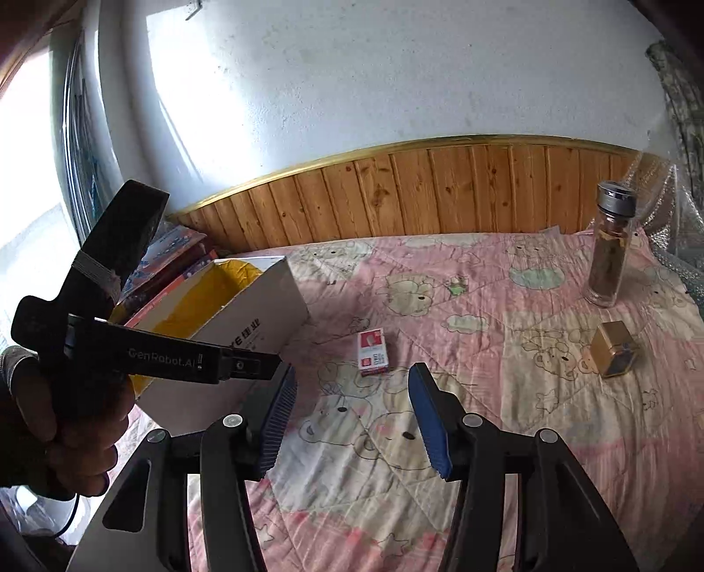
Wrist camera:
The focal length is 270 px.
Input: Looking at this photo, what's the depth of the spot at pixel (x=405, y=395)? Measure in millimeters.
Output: Estimated at 293 millimeters.
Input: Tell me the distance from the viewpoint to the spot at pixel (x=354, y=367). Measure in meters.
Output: 0.35 meters from the camera.
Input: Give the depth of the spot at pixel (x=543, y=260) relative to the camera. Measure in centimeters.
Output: Looks like 43 centimeters.
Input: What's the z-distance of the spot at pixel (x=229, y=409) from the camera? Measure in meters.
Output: It's 0.33 meters away.
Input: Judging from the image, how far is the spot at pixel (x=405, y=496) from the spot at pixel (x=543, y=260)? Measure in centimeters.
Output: About 47 centimeters.
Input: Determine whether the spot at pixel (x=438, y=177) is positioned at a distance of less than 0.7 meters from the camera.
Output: yes
